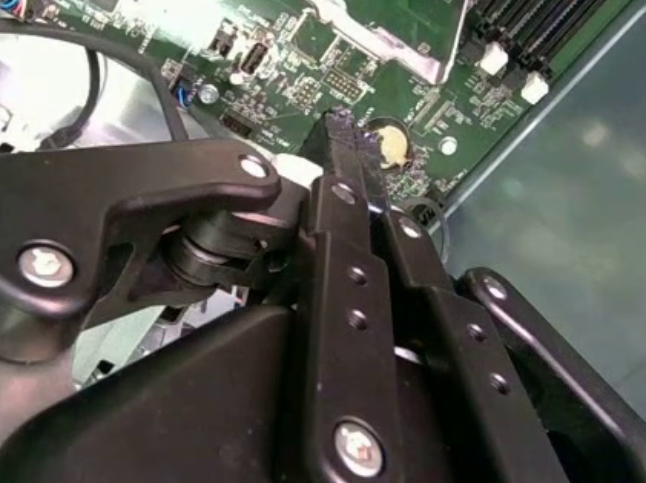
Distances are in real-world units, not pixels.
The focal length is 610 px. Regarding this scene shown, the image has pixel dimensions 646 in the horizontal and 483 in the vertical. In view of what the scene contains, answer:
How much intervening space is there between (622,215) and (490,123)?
7.9 centimetres

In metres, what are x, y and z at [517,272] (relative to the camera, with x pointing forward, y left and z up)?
(0.215, -0.067, -0.010)

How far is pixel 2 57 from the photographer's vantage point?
239mm

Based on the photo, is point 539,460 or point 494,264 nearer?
point 539,460

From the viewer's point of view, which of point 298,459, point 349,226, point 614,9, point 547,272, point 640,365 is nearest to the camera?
point 298,459

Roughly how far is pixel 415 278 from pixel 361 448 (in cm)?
4.9

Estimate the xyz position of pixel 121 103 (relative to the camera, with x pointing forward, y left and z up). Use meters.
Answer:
(0.254, 0.086, 0.059)

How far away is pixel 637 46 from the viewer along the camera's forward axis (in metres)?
0.213

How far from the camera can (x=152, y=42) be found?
225mm

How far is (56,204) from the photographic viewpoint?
0.078m

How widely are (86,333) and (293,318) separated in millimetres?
136

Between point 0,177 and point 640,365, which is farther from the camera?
point 640,365

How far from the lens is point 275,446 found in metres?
0.068

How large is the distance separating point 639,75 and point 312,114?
0.118 meters

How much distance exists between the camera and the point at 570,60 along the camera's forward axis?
234 millimetres

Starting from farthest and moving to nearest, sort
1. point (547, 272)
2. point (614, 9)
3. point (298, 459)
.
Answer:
point (614, 9), point (547, 272), point (298, 459)

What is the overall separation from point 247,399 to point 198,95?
0.188 metres

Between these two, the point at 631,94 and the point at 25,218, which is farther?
the point at 631,94

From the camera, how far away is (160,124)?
0.261 metres

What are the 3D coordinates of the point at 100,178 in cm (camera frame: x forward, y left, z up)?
(8.7, 3.3, 0.9)

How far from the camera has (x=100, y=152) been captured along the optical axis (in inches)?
3.64

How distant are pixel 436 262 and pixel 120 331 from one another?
12.3 centimetres

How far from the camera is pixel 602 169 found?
202 millimetres
